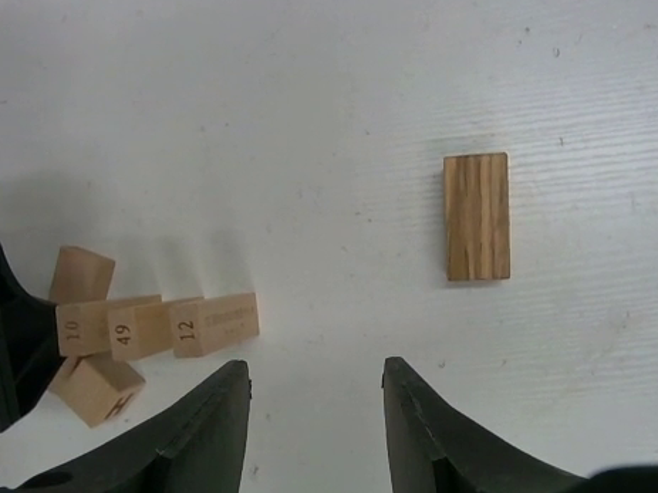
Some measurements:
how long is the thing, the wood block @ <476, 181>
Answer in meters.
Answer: A ruler laid along the wood block @ <476, 181> would read about 0.058 m.
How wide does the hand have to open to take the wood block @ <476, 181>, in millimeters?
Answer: The estimated width of the wood block @ <476, 181> is 28 mm.
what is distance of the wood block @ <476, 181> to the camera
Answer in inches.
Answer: The camera is separated from the wood block @ <476, 181> by 10.4 in.
